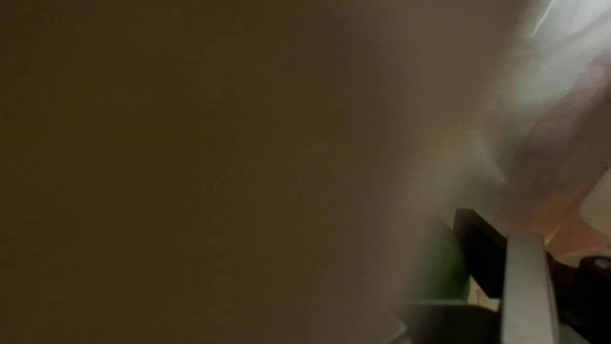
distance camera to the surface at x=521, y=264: 0.109 m
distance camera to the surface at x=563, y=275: 0.111 m
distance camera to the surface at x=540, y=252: 0.117 m
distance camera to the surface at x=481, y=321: 0.088 m
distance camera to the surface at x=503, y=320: 0.086 m
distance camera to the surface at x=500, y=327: 0.085 m
